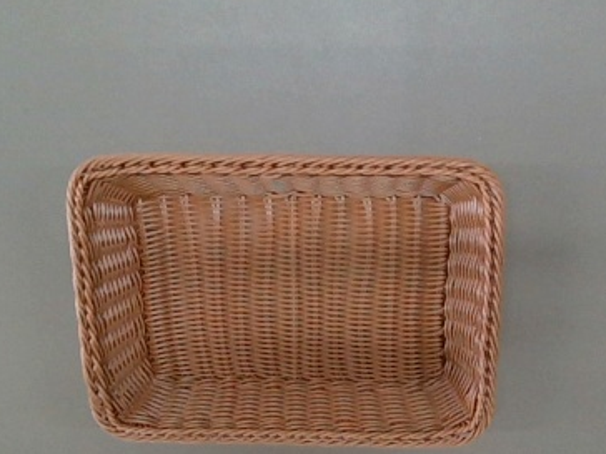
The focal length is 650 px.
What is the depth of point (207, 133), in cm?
54.6
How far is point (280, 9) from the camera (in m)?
0.521
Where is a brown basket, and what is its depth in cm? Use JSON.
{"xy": [268, 298], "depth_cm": 57.7}
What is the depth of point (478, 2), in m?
0.516
